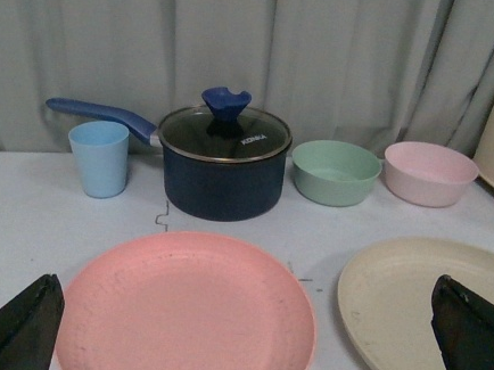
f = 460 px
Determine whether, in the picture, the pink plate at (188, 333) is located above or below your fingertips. Below.
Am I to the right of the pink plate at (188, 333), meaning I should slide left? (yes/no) Yes.
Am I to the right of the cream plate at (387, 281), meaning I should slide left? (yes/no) No.
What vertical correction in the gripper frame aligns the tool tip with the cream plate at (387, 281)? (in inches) 10.0 inches down.
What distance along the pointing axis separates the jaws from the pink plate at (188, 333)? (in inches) 8.6 inches.
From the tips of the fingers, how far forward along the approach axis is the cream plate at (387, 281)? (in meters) 0.277 meters.
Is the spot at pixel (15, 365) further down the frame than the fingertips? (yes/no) Yes.
